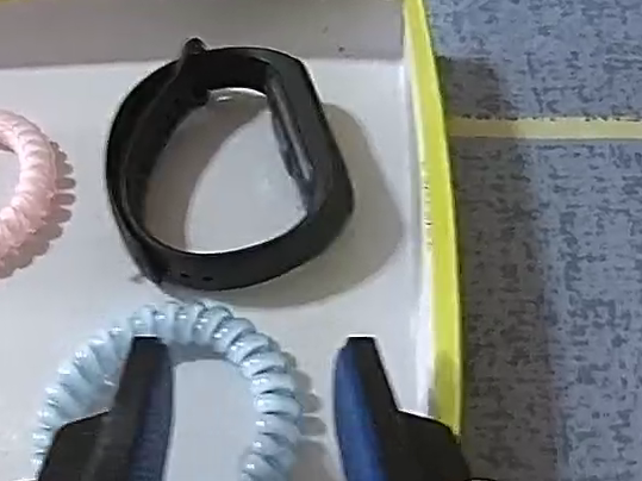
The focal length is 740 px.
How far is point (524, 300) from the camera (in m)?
0.15
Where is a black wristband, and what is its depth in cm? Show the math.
Pixel: (195, 74)
Opposite edges: (110, 205), (328, 121)
Apparent span = √((328 - 110)² + (205 - 121)²) = 234 px
Real span ≈ 5.2 cm
Distance = focal length · real span / apparent span = 740 · 5.2 / 234 = 16.4 cm
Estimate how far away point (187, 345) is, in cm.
15.0
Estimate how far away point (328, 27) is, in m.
0.19
